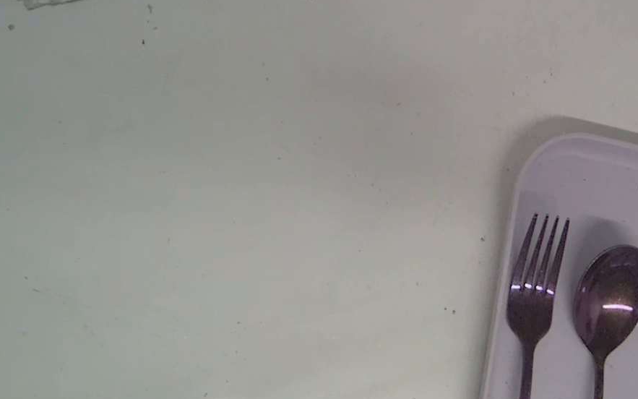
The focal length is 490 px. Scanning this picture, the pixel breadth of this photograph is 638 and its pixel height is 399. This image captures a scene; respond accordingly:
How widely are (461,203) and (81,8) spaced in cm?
19.2

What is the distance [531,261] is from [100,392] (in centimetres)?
20.4

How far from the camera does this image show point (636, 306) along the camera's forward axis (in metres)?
0.214

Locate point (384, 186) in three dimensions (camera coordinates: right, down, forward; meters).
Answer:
(0.033, -0.006, 0.235)

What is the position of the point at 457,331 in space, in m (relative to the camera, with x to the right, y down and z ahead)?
(0.070, 0.061, 0.234)

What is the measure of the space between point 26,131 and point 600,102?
27.3 centimetres

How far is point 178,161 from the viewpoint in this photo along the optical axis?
0.238 metres

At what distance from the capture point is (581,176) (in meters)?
0.232

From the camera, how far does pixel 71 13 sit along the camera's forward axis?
240 millimetres

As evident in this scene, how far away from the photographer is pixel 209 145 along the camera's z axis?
23.8 cm

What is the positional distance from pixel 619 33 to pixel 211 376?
261mm

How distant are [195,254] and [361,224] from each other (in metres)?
0.076

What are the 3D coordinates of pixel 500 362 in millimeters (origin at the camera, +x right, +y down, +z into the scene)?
(92, 77, 232)

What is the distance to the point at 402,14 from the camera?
0.236 meters

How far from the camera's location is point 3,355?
0.787ft

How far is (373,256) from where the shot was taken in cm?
23.5

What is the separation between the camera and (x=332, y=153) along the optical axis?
236mm

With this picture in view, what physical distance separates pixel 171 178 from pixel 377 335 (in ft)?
0.385
